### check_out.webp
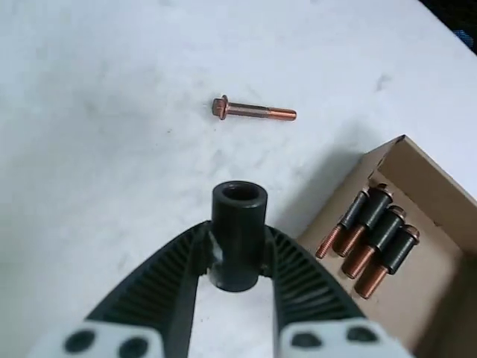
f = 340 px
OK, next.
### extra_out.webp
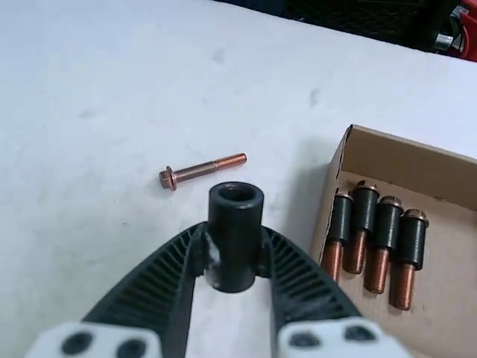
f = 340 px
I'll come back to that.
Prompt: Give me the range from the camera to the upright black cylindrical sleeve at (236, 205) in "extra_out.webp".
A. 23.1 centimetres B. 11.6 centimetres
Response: B.

